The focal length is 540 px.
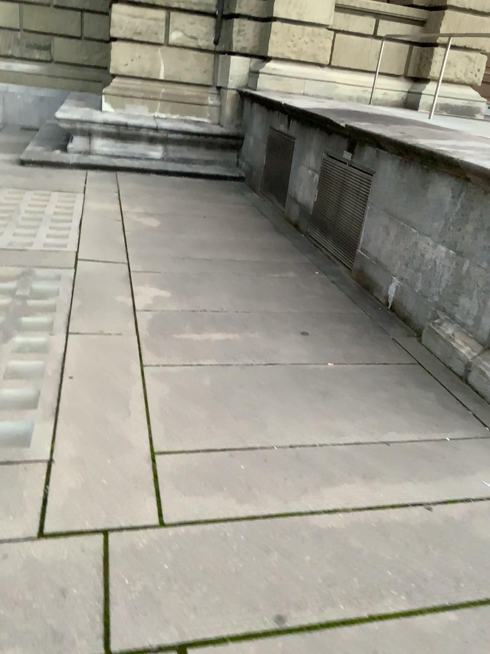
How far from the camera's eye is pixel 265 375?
2.95 metres

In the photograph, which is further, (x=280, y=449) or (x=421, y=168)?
(x=421, y=168)

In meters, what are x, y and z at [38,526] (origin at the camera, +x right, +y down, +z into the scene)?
(-0.69, 0.69, 1.82)

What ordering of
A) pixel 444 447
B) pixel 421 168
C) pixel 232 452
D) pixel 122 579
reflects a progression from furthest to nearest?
pixel 421 168 → pixel 444 447 → pixel 232 452 → pixel 122 579

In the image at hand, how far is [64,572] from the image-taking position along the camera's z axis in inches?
65.9

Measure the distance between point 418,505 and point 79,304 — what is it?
7.82 ft

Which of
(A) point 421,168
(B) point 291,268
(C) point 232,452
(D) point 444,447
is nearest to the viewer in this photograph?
(C) point 232,452

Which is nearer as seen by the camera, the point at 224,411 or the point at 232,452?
the point at 232,452

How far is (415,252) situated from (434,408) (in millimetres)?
1373

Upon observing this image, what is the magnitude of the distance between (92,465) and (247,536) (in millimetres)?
681

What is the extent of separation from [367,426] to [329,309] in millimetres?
1487

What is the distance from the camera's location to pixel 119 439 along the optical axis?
230 cm

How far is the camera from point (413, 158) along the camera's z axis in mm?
3734

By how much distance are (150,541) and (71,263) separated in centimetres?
284

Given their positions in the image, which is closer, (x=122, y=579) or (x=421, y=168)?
(x=122, y=579)

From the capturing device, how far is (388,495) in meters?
2.18

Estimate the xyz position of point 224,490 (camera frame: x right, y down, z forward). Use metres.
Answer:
(-0.08, 0.66, 2.09)

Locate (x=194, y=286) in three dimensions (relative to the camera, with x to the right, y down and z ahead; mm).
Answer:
(-377, -254, 4074)

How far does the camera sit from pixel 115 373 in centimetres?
278

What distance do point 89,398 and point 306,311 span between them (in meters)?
1.83

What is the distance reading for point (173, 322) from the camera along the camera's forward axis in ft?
11.3

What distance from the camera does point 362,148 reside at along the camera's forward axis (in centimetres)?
457

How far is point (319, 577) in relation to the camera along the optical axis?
177cm
